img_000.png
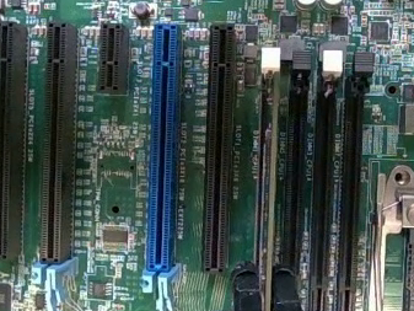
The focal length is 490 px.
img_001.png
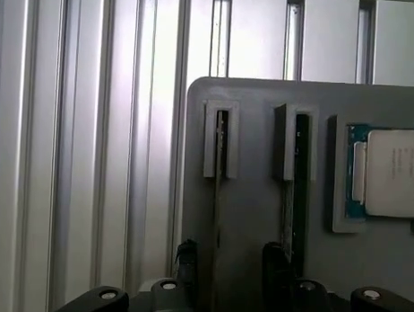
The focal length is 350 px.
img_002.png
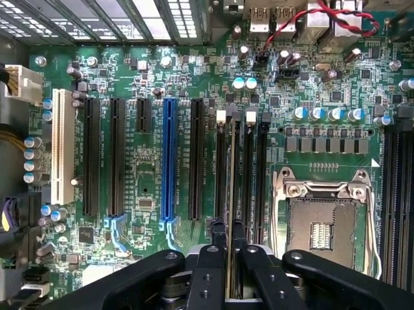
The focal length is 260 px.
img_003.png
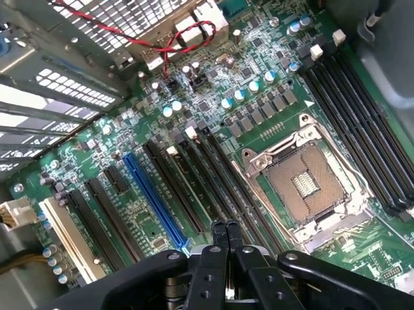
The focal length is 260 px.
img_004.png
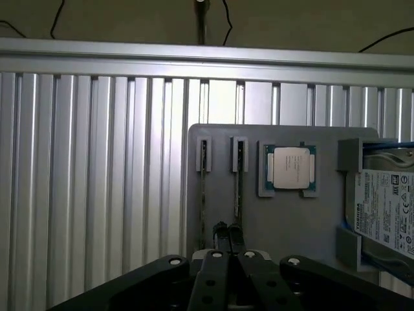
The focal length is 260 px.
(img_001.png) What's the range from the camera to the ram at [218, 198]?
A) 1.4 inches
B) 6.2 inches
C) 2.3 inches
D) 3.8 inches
B

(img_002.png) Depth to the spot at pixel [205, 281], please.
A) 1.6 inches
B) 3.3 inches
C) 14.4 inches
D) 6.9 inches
B

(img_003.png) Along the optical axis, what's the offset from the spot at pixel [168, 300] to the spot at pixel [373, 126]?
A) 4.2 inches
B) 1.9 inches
A

